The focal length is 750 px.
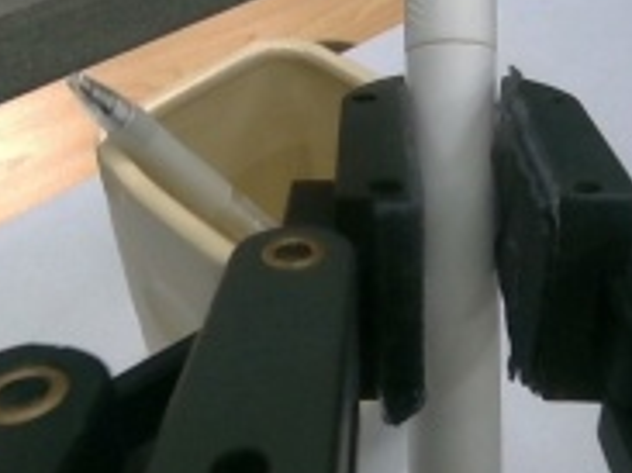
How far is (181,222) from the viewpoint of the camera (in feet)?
0.610

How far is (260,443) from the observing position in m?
0.058

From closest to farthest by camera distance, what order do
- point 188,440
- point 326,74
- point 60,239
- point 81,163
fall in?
point 188,440, point 326,74, point 60,239, point 81,163

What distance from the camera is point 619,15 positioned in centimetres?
45.6

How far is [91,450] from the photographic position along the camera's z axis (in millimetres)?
64

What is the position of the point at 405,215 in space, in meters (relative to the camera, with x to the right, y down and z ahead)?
(0.011, -0.002, 0.086)

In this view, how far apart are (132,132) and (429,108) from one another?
0.112 m

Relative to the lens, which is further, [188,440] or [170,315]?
[170,315]

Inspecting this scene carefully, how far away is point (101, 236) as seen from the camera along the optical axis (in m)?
0.326

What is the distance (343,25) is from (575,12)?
14.8 centimetres

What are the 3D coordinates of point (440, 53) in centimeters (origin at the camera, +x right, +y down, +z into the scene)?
(1.8, -2.6, 10.3)

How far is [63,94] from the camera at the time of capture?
42.1 cm

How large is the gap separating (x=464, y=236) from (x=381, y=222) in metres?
0.023

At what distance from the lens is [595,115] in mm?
390

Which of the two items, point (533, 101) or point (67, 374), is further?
point (533, 101)

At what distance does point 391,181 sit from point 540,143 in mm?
20

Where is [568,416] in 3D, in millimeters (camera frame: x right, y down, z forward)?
(94, 67, 271)

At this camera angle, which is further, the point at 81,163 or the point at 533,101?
the point at 81,163

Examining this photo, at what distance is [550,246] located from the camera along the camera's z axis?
8.3 centimetres

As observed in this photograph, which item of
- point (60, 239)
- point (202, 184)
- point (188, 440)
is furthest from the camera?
point (60, 239)

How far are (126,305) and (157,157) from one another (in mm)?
116

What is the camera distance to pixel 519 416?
271 mm

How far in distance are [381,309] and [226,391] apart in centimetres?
2.9
